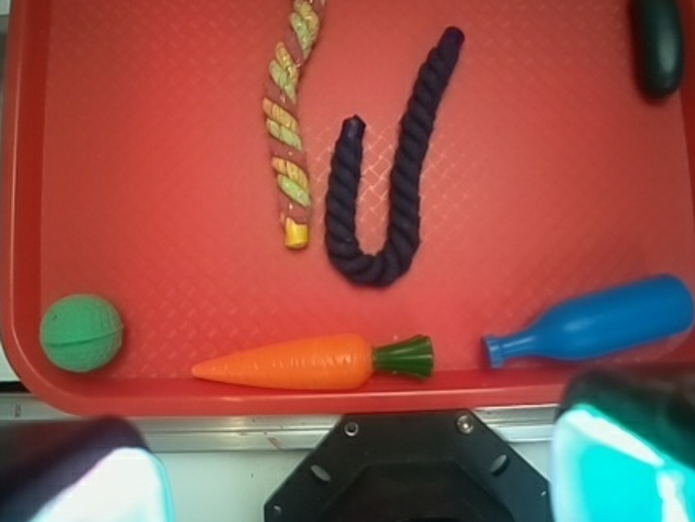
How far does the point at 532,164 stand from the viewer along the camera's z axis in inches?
11.92

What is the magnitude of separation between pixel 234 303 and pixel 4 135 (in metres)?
0.16

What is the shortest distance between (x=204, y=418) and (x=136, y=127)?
6.74 inches

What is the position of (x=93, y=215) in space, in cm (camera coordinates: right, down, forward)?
(-14.6, -2.6, 30.4)

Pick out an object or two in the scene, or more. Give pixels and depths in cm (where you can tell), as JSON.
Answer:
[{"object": "striped yellow-and-pink rope", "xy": [290, 79]}, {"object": "dark oval pod", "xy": [655, 39], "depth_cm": 29.1}, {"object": "orange carrot", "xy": [290, 362], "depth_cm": 27.8}, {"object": "dark blue rope", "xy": [405, 170]}, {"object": "blue bottle", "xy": [591, 322], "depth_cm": 26.6}, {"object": "green ball", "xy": [82, 335], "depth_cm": 27.8}]

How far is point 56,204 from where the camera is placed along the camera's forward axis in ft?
1.00

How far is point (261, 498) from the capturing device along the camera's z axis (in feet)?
0.95

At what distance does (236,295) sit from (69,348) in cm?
9.1

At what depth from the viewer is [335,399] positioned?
0.28 metres

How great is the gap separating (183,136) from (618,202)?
0.841ft

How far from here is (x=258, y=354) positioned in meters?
0.28

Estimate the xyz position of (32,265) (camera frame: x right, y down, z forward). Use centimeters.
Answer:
(-17.9, 0.2, 29.8)

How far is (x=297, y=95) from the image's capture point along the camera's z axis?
0.31 meters

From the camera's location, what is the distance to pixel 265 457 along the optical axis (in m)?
0.29

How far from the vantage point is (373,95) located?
30.7cm
